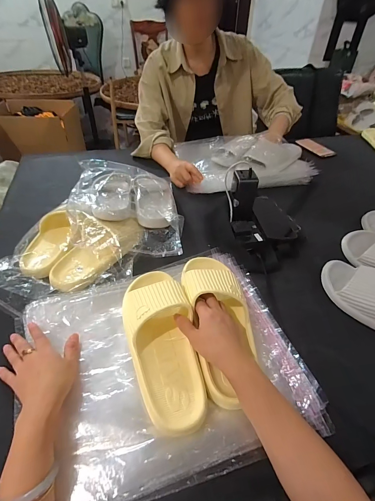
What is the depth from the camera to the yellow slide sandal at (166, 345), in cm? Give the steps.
Edges: (150, 272), (178, 434)
Real size across the line of sight ≈ 25.4 cm
Size in the image = sqrt((178 - 150)^2 + (434 - 272)^2) = 164 px
Focal length ≈ 270 px
Distance from the camera = focal length * real size / size in the image = 270 * 25.4 / 164 = 41.8 cm
